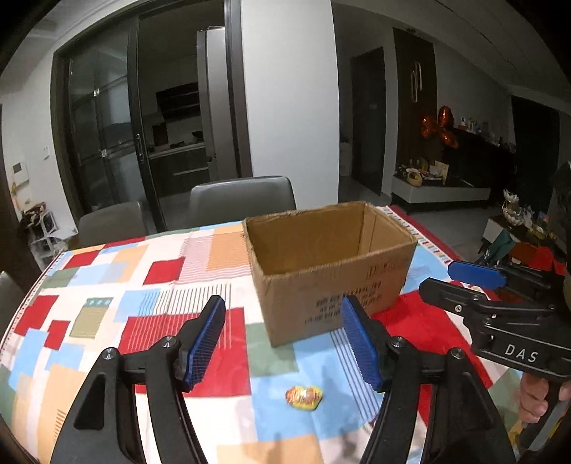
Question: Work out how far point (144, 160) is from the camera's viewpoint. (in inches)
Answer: That's 48.3 inches.

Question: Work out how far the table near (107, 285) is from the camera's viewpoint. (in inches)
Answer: That's 17.3 inches.

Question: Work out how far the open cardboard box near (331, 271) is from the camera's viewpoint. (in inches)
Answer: That's 9.8 inches.

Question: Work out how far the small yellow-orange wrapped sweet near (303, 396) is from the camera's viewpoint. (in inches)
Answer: That's 9.1 inches.

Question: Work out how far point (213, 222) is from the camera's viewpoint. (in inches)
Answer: That's 28.7 inches.

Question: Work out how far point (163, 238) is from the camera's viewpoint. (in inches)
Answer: That's 24.7 inches.

